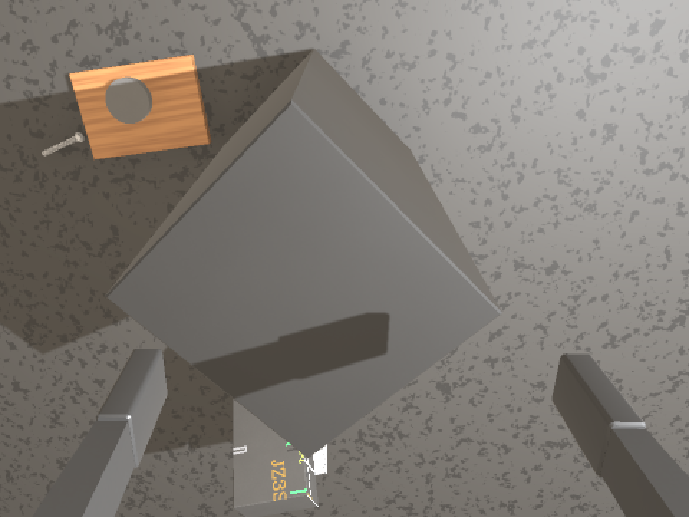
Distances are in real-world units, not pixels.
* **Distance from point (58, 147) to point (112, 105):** 0.059 m
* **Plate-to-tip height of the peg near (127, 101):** 0.008 m
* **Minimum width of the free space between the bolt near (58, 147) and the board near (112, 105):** 0.006 m
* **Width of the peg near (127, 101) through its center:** 0.030 m
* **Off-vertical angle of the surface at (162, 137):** 90°
